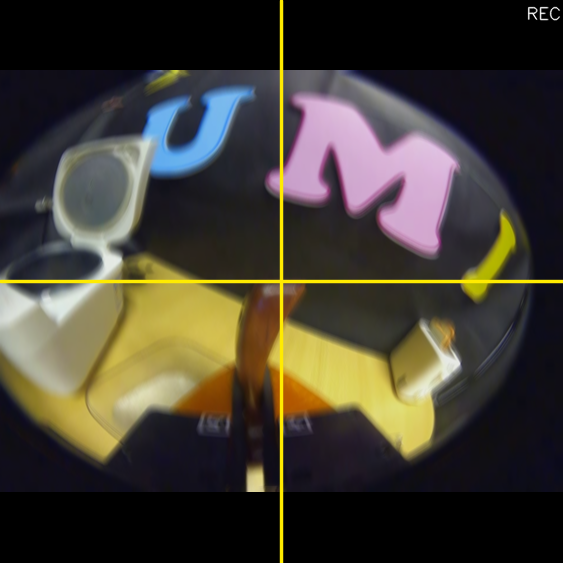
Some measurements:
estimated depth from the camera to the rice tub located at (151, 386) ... 0.189 m.
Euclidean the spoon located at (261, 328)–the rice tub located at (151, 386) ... 0.258 m.
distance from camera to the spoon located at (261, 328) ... 0.089 m.
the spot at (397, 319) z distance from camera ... 0.412 m.
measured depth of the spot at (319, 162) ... 0.259 m.
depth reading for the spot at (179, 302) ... 0.415 m.
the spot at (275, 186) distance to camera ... 0.301 m.
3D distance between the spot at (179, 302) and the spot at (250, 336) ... 0.403 m.
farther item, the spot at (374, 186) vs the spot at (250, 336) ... The spot at (374, 186).
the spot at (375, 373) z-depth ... 0.393 m.
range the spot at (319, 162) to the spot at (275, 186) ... 0.095 m.
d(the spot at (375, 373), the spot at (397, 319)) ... 0.166 m.
